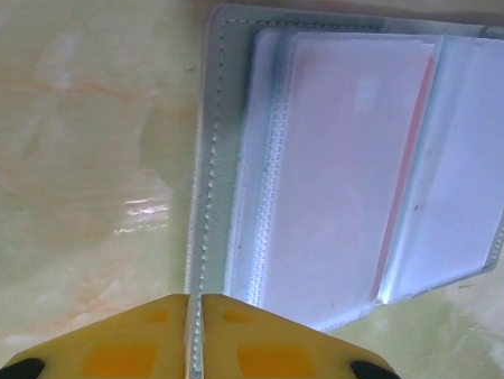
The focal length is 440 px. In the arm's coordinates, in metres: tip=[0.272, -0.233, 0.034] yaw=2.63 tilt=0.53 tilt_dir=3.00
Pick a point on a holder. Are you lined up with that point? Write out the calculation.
Holder: at (217, 164)
Where the gripper would land: (154, 241)
Error right in the picture ≈ 0.014 m
Error up in the picture ≈ 0.022 m
Picture right, in the arm's axes = (cos(yaw), sin(yaw)) = (cos(2.63), sin(2.63)) = (-0.872, 0.490)
Picture up, in the arm's axes = (-sin(yaw), cos(yaw)) = (-0.490, -0.872)
Move = error right * picture right + error up * picture up = 0.014 * (-0.872, 0.490) + 0.022 * (-0.490, -0.872) = (-0.023, -0.012) m
Goal = tip + move = (0.272, -0.233) + (-0.023, -0.012) = (0.249, -0.245) m
Distance to move = sqrt((-0.023)^2 + (-0.012)^2) = 0.026 m
Lined up (within 0.02 m)? 0.026 >= 0.02, so no
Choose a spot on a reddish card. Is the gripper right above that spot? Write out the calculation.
Reddish card: at (335, 174)
Where the gripper would land: (154, 241)
Error right in the picture ≈ 0.048 m
Error up in the picture ≈ 0.015 m
Picture right, in the arm's axes = (cos(yaw), sin(yaw)) = (cos(2.63), sin(2.63)) = (-0.872, 0.490)
Picture up, in the arm's axes = (-sin(yaw), cos(yaw)) = (-0.490, -0.872)
Move = error right * picture right + error up * picture up = 0.048 * (-0.872, 0.490) + 0.015 * (-0.490, -0.872) = (-0.049, 0.010) m
Goal = tip + move = (0.272, -0.233) + (-0.049, 0.010) = (0.223, -0.223) m
Distance to move = sqrt((-0.049)^2 + 0.010^2) = 0.050 m
Lined up (within 0.02 m)? 0.050 >= 0.02, so no
